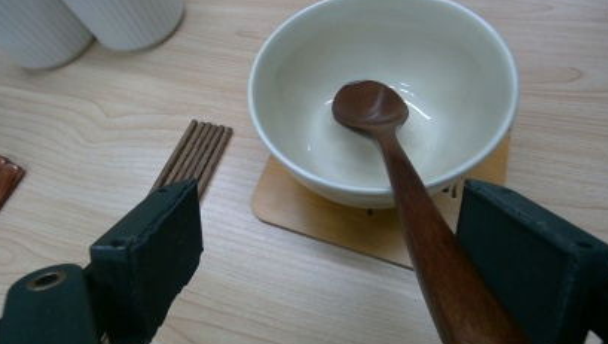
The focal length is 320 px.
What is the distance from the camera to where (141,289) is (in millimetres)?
65

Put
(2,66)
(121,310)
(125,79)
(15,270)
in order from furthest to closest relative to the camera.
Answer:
(2,66) → (125,79) → (15,270) → (121,310)

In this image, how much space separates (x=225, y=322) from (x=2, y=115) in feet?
0.90

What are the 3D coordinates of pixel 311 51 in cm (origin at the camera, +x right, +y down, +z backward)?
(0.4, -7.0, -18.7)

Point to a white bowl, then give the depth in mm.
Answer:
[309, 174], 131 mm

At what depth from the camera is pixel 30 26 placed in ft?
0.84

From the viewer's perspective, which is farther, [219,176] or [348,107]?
[219,176]

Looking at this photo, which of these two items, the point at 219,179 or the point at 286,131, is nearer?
the point at 286,131

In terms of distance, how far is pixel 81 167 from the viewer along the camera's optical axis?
237 millimetres

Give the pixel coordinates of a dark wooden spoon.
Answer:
[402, 166]

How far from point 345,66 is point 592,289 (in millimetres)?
169

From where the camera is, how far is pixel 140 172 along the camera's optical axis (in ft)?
0.75

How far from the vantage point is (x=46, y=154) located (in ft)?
0.81

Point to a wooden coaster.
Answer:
(298, 209)

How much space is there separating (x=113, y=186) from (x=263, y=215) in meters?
0.12

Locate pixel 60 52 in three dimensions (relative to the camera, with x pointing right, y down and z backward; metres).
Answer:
(-0.216, -0.105, -0.281)

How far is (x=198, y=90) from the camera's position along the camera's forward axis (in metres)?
0.26

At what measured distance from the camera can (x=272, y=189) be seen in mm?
203

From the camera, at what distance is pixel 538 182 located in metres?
0.19

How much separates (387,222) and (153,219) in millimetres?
140
